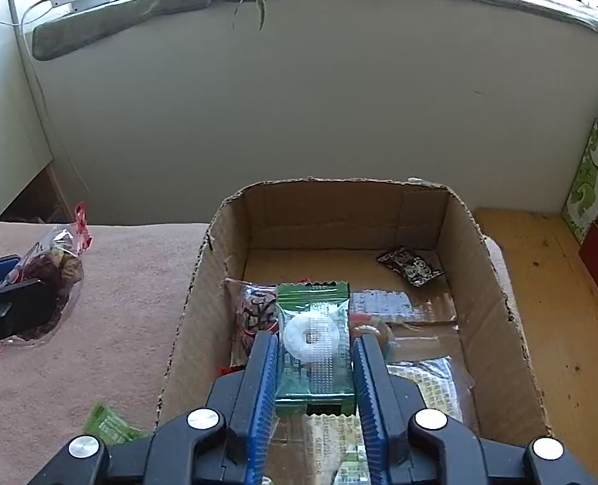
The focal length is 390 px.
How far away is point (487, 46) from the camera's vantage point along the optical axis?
21.51 inches

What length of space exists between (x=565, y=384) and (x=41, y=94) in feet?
3.63

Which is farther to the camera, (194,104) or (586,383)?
(194,104)

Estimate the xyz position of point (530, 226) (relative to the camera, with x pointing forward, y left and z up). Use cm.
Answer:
(71.2, -47.8, 3.3)

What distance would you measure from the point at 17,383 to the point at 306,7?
0.62 meters

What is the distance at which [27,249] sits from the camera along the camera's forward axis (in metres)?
0.35

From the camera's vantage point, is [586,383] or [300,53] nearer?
[586,383]

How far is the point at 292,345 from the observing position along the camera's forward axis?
118mm

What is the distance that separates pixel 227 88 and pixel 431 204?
0.49 m

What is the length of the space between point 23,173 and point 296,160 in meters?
0.60

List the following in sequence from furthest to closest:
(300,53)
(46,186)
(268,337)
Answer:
1. (46,186)
2. (300,53)
3. (268,337)

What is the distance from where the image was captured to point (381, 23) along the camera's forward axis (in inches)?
21.72

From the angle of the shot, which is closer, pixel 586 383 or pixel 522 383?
pixel 522 383

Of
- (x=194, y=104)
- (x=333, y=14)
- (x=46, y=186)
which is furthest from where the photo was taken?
(x=46, y=186)

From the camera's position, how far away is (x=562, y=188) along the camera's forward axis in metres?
0.70

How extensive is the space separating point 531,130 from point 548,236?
0.22 metres

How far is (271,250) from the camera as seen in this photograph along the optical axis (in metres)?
0.32

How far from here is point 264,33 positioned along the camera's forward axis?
0.58 meters

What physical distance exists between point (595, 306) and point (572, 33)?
1.597ft

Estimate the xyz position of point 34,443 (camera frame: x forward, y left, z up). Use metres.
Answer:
(0.196, 0.181, -0.136)

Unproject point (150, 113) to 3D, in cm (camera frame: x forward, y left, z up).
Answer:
(69.0, 28.5, 24.7)

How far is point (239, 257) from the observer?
0.957 feet

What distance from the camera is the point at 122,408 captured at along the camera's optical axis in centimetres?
22.0
